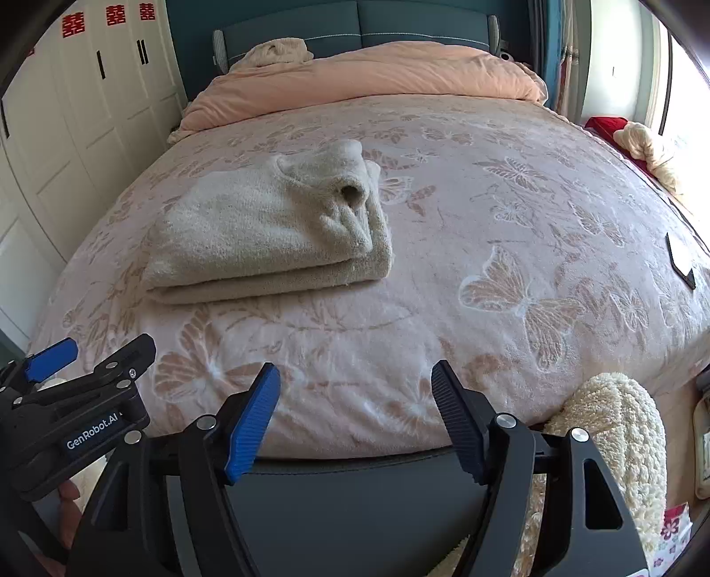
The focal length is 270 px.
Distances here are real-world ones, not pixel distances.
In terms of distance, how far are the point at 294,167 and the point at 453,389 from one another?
302 mm

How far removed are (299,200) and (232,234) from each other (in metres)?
0.077

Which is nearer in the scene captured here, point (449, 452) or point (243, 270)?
point (449, 452)

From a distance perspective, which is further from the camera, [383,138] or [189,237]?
[383,138]

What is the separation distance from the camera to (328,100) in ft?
2.680

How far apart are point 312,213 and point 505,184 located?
12.35 inches

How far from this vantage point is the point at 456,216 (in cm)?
31.0

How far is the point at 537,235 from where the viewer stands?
282mm

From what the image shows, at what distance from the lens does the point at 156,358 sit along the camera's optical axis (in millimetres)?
217

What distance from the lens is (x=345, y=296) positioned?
243 millimetres

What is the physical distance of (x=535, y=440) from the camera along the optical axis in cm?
6.5

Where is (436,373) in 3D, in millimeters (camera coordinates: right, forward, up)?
(35, 114, -33)

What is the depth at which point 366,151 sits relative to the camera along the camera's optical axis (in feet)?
1.504

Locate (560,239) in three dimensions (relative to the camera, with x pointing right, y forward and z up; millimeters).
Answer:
(261, 275, 75)

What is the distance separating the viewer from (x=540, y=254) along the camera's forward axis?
260 millimetres

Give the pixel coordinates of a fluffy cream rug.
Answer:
(621, 435)

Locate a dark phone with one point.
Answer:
(681,258)

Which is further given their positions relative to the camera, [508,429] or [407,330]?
[407,330]

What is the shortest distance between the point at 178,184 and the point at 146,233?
0.185m
